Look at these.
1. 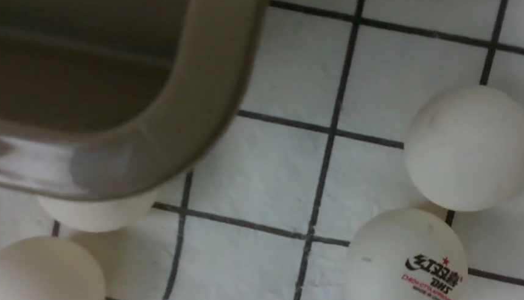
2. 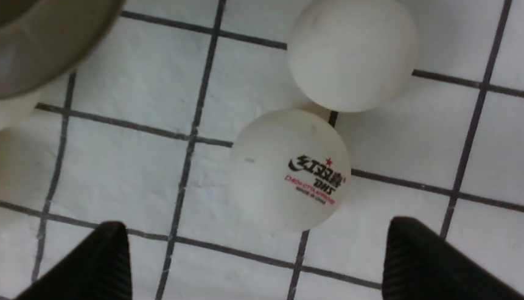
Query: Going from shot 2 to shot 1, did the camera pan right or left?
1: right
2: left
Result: 2
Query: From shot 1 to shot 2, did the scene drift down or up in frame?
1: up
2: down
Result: 1
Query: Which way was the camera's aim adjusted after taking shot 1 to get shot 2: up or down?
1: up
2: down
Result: 2
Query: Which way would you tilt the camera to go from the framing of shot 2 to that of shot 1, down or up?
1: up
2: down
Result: 1
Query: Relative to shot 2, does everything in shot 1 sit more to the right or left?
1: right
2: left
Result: 1
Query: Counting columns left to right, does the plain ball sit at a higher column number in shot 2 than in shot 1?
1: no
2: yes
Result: 1
